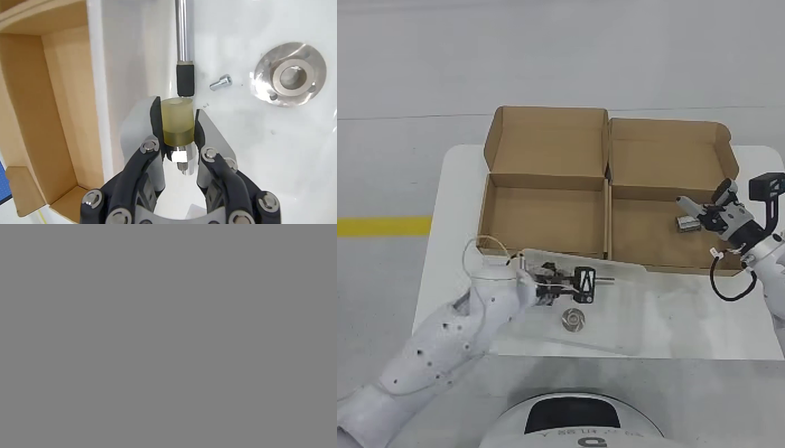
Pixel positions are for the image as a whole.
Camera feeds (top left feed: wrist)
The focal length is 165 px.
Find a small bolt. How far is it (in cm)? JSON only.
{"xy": [221, 82], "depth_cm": 17.2}
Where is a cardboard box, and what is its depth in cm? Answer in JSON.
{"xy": [26, 84], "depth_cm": 25.6}
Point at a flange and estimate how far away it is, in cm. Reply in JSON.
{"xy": [289, 75], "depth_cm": 14.5}
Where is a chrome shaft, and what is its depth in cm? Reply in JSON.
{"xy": [181, 15], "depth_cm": 15.8}
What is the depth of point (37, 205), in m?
0.304
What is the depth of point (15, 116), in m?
0.250
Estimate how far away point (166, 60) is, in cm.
19.0
